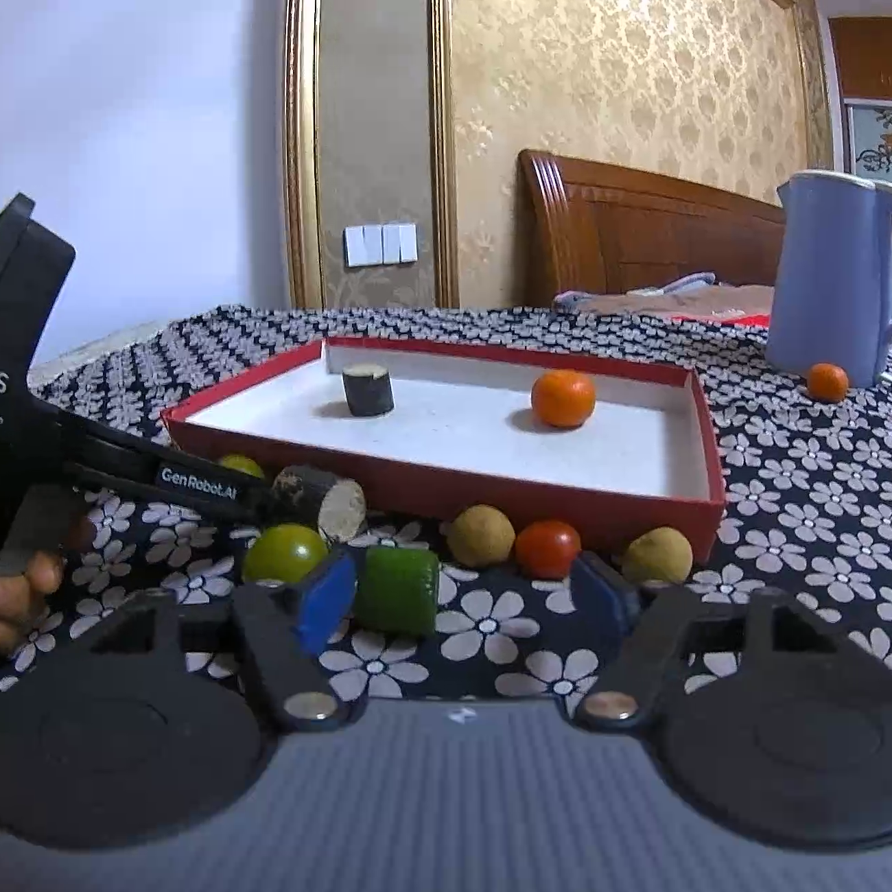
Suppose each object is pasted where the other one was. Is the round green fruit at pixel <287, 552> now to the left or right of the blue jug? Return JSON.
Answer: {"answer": "right"}
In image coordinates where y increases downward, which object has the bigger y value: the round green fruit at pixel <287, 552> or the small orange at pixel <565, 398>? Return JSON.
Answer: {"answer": "the round green fruit"}
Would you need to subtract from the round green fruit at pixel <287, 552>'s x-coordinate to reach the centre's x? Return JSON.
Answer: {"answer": "no"}
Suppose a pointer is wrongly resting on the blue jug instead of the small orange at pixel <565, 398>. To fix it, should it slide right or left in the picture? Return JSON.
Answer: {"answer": "left"}
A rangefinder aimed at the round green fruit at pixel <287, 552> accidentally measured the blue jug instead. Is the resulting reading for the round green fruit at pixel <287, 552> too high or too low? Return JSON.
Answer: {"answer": "too high"}
